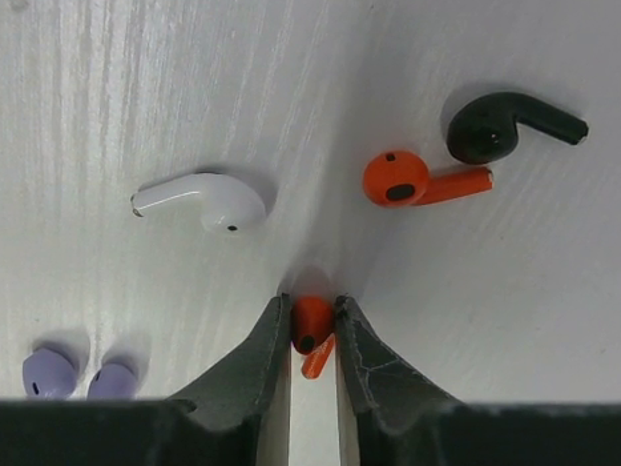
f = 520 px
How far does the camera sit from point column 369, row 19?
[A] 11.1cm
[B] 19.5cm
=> A
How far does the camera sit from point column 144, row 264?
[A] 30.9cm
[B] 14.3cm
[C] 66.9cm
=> B
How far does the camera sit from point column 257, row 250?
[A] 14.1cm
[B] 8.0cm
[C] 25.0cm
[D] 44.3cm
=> A
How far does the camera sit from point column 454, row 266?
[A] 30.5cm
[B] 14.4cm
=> B
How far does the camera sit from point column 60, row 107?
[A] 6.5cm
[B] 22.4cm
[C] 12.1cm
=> C
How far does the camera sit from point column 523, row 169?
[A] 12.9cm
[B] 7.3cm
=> A
